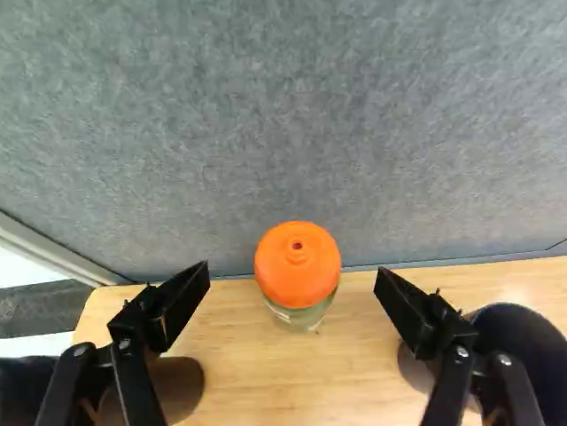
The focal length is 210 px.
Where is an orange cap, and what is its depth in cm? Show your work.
Pixel: (298, 256)
Endpoints: (297, 221), (297, 308)
Apparent span = 308 - 221 = 87 px
Real span ≈ 6.7 cm
Distance = focal length · real span / apparent span = 210 · 6.7 / 87 = 16.2 cm
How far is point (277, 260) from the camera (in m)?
0.159
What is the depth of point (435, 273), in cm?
36.3
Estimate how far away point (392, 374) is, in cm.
28.8
